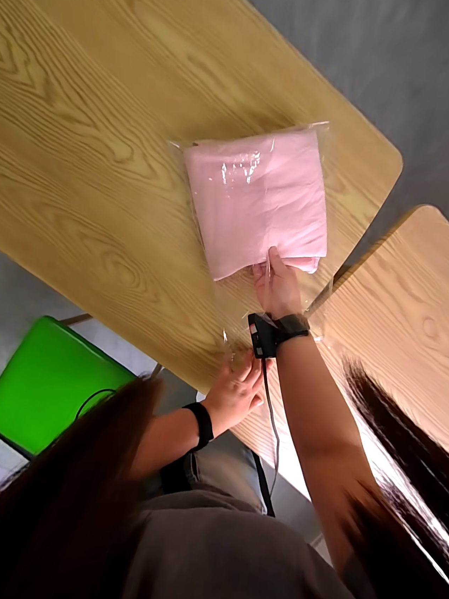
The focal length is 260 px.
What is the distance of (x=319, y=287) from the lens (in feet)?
1.63

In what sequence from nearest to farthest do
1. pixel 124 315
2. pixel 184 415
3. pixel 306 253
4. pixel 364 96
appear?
pixel 184 415, pixel 306 253, pixel 124 315, pixel 364 96

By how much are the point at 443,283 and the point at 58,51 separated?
2.628 ft

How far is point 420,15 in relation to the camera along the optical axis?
3.634 ft

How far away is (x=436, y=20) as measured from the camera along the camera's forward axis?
109.6 cm

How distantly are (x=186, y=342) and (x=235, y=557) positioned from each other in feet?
1.06

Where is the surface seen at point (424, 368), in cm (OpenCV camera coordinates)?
(41.5, 14.3, 51.9)

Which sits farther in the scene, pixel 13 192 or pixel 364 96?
pixel 364 96

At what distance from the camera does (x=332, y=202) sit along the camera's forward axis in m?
0.47

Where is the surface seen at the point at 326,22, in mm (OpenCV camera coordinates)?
(446, -1201, 1101)

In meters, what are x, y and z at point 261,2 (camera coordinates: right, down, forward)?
(0.161, -1.266, 1.092)

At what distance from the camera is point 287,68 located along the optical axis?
44.4 cm

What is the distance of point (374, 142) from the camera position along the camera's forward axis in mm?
461

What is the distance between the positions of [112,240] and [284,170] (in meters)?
0.32

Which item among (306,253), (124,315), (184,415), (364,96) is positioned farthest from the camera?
(364,96)

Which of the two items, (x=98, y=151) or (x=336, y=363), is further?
(x=336, y=363)

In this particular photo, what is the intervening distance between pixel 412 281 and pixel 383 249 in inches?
3.57

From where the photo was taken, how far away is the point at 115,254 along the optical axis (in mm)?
471

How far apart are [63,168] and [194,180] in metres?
0.23

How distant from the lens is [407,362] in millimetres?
516

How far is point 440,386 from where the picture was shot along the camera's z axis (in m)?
0.53

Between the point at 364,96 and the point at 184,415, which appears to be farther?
the point at 364,96

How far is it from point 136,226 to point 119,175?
3.50 inches
